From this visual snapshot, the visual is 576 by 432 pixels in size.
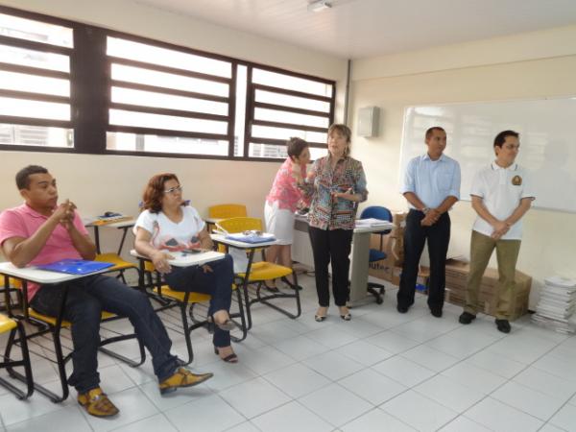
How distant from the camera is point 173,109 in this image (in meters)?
4.39

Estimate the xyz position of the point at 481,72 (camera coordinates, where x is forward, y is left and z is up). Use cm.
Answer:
(455, -203, 151)

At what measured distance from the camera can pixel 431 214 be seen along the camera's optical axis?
364 centimetres

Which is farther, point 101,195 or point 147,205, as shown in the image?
point 101,195

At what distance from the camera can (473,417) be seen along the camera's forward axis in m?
2.32

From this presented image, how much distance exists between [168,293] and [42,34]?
8.23ft

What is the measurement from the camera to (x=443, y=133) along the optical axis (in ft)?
12.1

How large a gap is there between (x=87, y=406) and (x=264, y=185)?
3.37m

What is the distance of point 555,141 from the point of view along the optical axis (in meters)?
4.02

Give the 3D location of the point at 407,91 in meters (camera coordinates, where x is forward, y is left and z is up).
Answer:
(5.24, -1.45, 1.50)

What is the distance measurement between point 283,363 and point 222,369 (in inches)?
15.8

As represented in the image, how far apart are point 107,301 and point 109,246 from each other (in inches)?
73.2

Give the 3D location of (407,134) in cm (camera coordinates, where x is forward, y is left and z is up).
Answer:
(523, -144, 98)

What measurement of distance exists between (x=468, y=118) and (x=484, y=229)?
1605 mm

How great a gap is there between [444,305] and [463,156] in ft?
5.41

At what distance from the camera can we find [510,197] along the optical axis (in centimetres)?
349

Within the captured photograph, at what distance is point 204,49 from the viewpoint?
4.46m

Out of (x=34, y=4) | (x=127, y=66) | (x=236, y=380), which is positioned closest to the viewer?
(x=236, y=380)

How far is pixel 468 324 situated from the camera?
3.70 m

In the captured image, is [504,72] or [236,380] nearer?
[236,380]

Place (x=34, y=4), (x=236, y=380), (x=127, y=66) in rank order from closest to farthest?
(x=236, y=380) → (x=34, y=4) → (x=127, y=66)

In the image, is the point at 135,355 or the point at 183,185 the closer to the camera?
the point at 135,355

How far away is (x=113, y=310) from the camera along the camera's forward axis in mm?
2379
